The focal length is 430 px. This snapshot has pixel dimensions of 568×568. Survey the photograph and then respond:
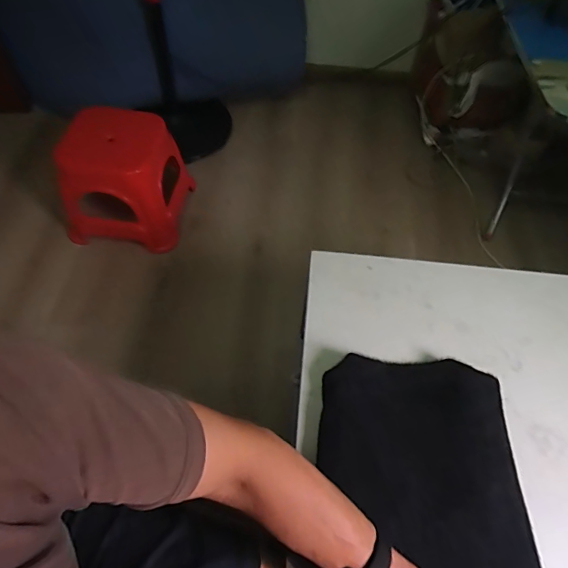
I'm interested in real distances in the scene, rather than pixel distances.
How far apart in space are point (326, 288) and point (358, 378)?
6.04 inches

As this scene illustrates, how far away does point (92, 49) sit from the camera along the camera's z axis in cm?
140.3

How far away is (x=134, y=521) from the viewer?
1.549 feet

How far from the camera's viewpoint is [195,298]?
4.399ft

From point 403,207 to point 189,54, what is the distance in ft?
2.761

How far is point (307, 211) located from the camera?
130.8 cm

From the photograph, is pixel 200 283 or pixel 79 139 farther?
pixel 200 283

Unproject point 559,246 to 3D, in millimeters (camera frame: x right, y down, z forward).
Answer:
(843, -115, 1317)

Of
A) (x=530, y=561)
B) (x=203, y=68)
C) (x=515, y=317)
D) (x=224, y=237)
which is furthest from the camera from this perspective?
(x=203, y=68)

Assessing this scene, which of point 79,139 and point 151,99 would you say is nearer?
point 79,139

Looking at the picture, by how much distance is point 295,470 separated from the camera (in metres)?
0.366

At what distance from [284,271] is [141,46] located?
0.849 m

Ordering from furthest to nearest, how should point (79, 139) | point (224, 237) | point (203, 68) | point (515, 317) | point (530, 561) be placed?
1. point (203, 68)
2. point (224, 237)
3. point (79, 139)
4. point (515, 317)
5. point (530, 561)

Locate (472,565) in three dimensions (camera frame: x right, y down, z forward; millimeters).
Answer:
(198, 296, 452)

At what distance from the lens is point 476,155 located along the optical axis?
143.4cm

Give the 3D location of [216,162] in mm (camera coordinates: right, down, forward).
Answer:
(-220, -397, 1403)

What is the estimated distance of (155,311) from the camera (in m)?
1.347

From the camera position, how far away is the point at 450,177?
131.7cm

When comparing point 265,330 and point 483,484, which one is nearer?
point 483,484

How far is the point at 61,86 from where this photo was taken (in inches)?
60.85

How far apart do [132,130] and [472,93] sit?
98.3 cm

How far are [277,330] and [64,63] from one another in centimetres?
115.8

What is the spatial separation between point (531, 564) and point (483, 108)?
4.292 ft
